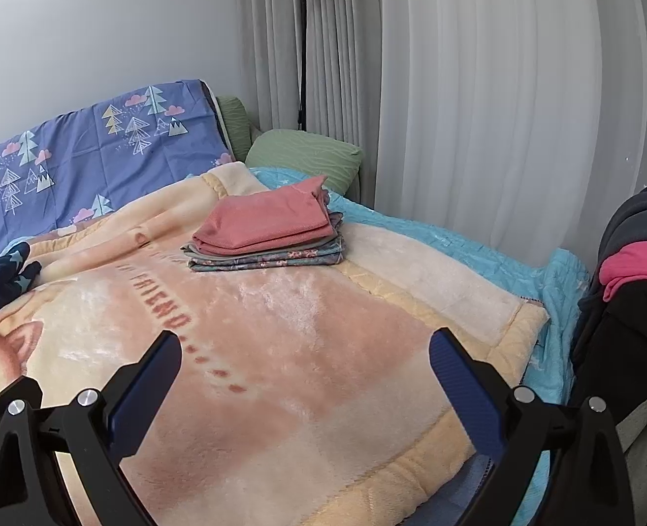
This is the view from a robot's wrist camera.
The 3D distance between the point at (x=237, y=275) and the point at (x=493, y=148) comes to 69.8 cm.
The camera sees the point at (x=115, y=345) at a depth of 25.2 cm.
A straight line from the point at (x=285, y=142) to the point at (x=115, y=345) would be 92.7 cm long.
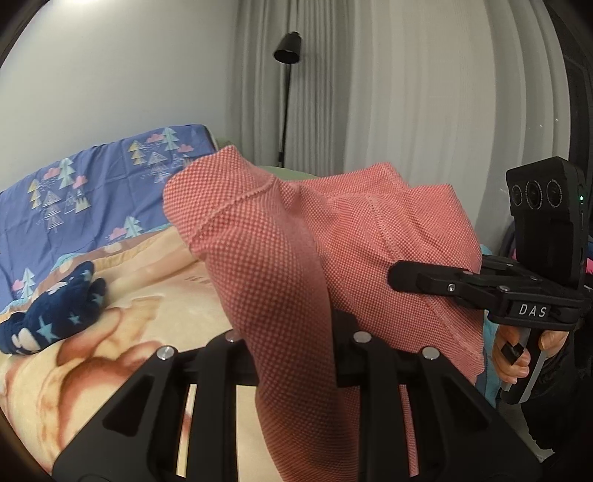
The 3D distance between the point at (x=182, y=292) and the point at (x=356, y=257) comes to 39.2 cm.
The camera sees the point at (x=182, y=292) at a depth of 40.0 cm.
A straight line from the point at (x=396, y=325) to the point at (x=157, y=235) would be 71.1 cm long.
